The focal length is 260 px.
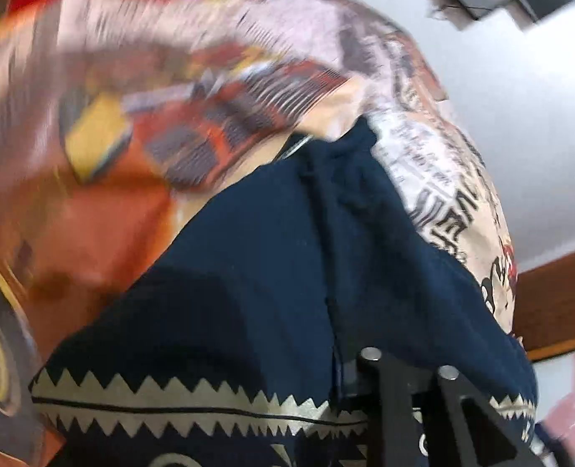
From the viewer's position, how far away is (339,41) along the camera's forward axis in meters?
0.32

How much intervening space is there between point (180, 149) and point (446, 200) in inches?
10.00

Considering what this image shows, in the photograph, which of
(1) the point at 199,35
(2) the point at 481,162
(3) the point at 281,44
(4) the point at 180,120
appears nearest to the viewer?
(4) the point at 180,120

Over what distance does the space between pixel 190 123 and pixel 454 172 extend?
272 mm

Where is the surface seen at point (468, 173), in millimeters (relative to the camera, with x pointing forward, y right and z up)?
(284, 250, 86)

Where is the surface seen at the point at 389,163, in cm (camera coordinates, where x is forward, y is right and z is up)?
(23.3, 10.1, 7.0)

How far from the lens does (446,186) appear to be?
237mm

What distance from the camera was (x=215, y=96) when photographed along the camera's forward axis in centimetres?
15.4

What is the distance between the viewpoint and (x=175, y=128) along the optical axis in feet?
0.41

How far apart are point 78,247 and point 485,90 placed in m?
1.57

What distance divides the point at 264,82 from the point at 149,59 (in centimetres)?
10.4

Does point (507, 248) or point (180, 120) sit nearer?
point (180, 120)

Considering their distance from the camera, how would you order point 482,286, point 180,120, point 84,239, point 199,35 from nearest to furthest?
1. point 84,239
2. point 180,120
3. point 199,35
4. point 482,286

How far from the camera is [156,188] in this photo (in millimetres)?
117

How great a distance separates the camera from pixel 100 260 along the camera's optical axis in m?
0.09

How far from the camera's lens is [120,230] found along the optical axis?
101 mm

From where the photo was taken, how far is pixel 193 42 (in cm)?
14.8

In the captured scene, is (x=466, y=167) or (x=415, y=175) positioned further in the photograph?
(x=466, y=167)

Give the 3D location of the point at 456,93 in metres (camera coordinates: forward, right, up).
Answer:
(0.988, 0.885, 0.751)

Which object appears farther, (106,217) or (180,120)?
(180,120)

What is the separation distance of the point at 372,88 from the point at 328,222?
0.19 metres

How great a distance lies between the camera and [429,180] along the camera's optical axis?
23.4cm
